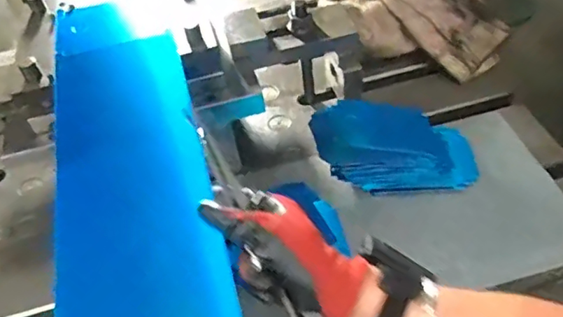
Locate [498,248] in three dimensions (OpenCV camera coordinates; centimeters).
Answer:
(25.6, 10.6, 62.3)

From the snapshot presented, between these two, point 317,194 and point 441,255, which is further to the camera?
point 317,194

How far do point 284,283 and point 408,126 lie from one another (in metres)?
0.359

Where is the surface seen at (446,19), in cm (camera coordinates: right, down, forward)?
(25.9, -21.8, 82.9)

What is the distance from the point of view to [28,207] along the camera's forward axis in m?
0.743

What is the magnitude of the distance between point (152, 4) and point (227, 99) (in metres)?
0.163

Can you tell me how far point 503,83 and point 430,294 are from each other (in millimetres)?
1692

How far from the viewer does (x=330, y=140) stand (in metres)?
0.679

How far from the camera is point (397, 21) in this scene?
0.841 meters

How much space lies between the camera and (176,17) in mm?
670

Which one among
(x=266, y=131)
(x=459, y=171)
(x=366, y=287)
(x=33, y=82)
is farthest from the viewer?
(x=266, y=131)

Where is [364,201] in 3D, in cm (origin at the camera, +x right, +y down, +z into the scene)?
(10.6, 5.5, 67.5)

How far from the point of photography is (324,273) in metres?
0.414

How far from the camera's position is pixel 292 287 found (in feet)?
1.406

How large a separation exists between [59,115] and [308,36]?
335mm

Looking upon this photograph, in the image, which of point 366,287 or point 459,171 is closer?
point 366,287

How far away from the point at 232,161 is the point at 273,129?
4.36 inches

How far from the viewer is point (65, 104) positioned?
22.90 inches

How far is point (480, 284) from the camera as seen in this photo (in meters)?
0.600

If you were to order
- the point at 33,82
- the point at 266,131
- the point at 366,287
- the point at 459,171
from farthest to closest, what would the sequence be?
the point at 266,131, the point at 459,171, the point at 33,82, the point at 366,287

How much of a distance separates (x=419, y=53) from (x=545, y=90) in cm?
128.7

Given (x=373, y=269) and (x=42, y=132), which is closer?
(x=373, y=269)

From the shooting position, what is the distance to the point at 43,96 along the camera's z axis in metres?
0.630
